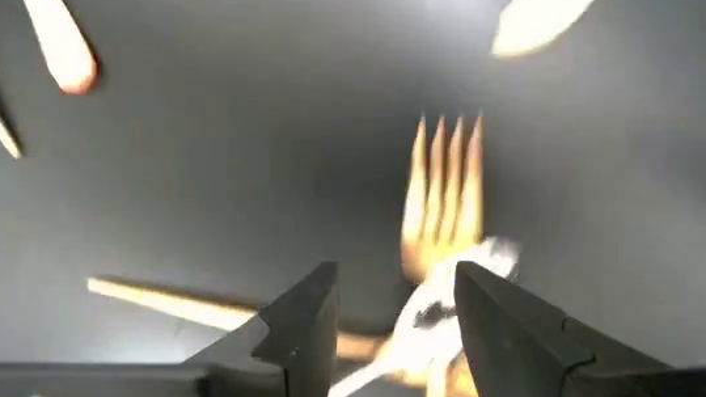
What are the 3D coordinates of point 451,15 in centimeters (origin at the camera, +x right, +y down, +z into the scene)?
(3.5, -6.5, 15.1)

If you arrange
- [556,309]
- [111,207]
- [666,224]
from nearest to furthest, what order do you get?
1. [556,309]
2. [666,224]
3. [111,207]

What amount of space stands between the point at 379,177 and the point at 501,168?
0.046m

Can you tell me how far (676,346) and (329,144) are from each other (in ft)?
0.510

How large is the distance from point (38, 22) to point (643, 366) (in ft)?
0.767

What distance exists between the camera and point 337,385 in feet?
0.622

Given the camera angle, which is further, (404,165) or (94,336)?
(94,336)

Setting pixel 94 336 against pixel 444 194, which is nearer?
pixel 444 194

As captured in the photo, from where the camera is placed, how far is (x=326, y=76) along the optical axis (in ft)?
0.537

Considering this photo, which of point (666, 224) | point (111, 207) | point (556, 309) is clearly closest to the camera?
point (556, 309)

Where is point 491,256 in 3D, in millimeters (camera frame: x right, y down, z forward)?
(55, 23, 166)

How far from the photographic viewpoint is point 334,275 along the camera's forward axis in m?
0.093

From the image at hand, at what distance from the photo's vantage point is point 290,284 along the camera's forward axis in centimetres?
18.4

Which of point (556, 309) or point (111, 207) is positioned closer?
point (556, 309)

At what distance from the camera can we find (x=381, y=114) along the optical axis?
0.163 metres

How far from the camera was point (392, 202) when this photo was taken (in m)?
0.169

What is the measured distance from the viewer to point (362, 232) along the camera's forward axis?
0.173 meters

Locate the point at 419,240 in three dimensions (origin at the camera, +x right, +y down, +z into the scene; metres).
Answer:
(0.027, 0.017, 0.169)

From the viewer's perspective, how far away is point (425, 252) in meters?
0.170

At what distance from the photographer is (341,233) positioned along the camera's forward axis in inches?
6.89

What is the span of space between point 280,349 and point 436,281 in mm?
120

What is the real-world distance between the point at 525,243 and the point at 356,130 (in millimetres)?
78

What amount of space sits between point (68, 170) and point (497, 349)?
19.8 cm
